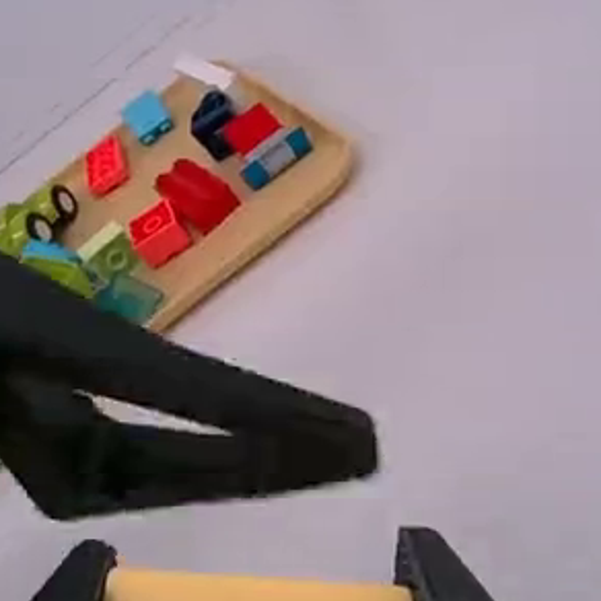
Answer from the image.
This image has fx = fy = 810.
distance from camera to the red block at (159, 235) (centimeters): 50.1
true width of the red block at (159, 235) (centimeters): 3.2
